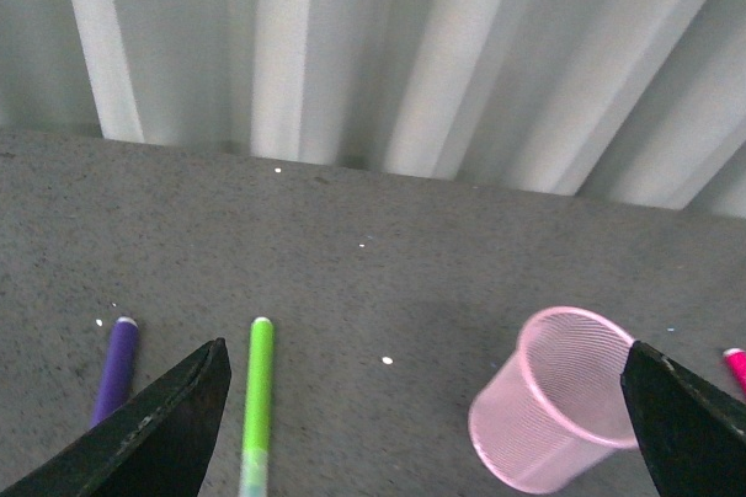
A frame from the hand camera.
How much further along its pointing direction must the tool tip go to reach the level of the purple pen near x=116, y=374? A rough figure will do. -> Approx. 16 cm
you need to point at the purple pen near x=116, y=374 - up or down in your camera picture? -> Down
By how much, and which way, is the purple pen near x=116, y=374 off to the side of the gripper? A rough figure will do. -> 18 cm to the left
